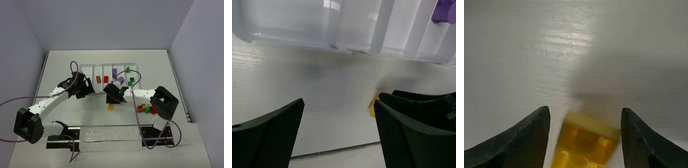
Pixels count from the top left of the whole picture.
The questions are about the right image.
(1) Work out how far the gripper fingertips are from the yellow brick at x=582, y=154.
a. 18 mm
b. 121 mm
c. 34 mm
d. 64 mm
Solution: c
